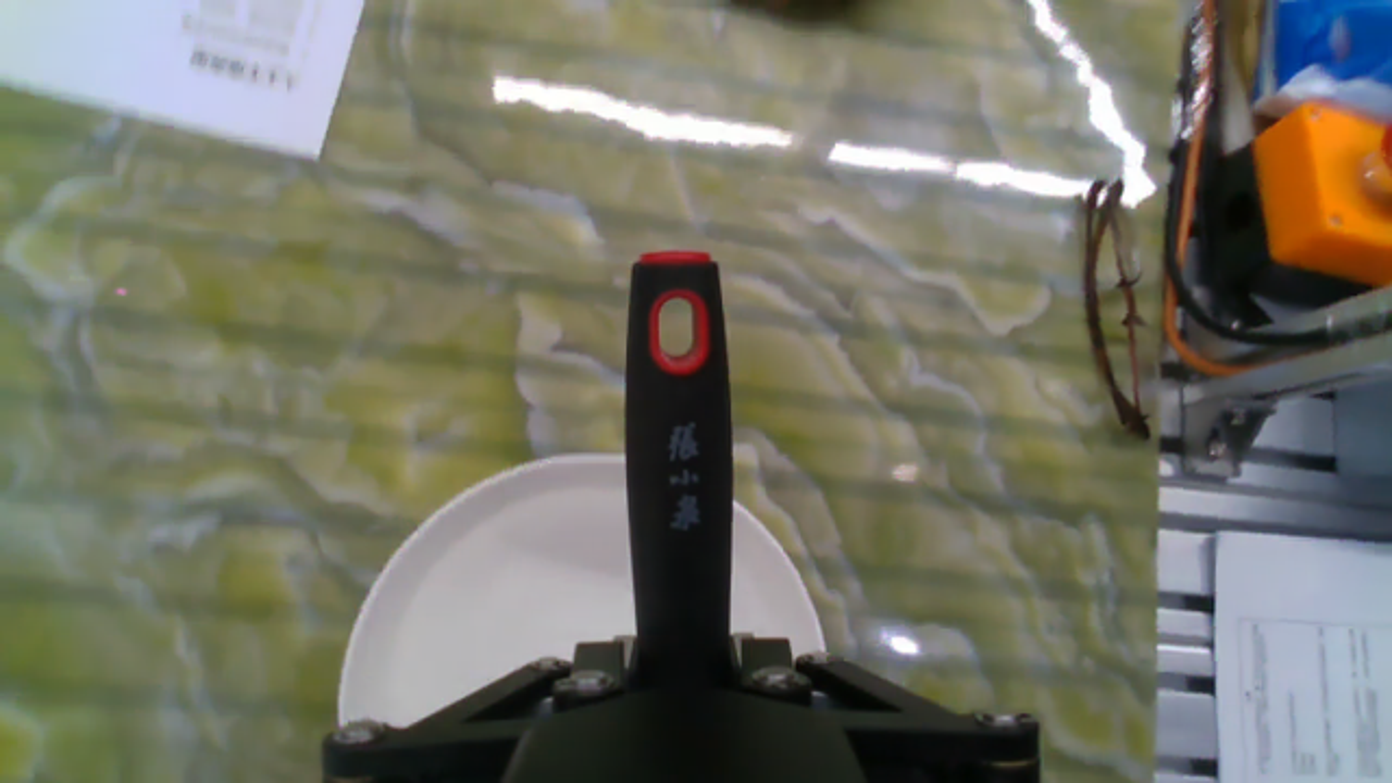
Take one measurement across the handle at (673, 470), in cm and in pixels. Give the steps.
Physical size ≈ 1.6 cm
Opposite edges: (627, 470), (731, 470)
Apparent size = 731 - 627 = 104 px
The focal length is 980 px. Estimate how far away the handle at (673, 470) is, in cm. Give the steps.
Depth = focal length · physical size / apparent size = 980 · 1.6 / 104 = 15.1 cm
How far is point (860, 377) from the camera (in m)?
0.492
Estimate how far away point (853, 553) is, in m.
0.478
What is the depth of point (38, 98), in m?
0.449
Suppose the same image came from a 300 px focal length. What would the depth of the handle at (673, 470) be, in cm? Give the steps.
Depth = focal length · physical size / apparent size = 300 · 1.6 / 104 = 4.6 cm
